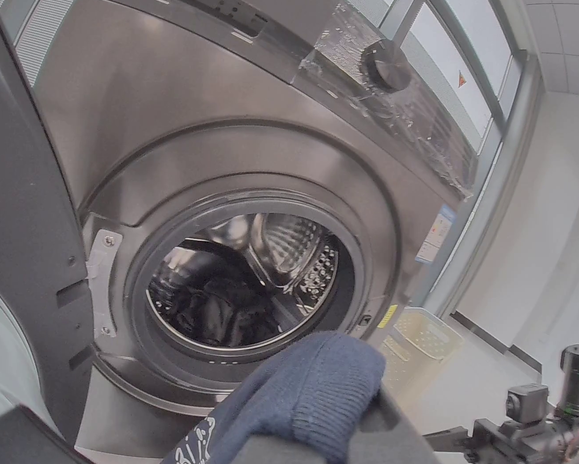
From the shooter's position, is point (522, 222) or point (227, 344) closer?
point (227, 344)

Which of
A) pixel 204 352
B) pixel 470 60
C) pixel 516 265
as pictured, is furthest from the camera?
pixel 516 265

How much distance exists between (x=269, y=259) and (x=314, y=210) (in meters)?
0.373

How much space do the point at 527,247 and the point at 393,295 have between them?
91.13 inches

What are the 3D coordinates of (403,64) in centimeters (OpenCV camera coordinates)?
(11.8, -18.4, 19.3)

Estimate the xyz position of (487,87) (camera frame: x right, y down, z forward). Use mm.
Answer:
(1528, -1164, 1192)

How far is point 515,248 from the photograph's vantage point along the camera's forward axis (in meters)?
1.551

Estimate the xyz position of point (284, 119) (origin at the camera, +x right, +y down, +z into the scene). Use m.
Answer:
(-0.007, -0.103, 0.200)

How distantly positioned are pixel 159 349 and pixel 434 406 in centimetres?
113.3

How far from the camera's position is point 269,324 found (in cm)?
50.1

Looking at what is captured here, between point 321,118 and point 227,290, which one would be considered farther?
point 227,290

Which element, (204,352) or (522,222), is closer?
(204,352)

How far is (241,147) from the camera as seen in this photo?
0.676ft

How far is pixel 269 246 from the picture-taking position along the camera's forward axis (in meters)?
0.587

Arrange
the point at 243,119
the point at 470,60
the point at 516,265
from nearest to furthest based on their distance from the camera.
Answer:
1. the point at 243,119
2. the point at 470,60
3. the point at 516,265

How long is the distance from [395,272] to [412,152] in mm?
200

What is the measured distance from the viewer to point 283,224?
57.1cm

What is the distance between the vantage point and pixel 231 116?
0.185 metres

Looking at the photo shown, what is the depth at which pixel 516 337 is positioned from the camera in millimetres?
1481

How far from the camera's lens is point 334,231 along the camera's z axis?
0.896ft

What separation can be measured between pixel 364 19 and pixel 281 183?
0.656 feet

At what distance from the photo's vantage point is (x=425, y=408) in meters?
0.730

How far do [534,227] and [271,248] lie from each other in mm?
2497
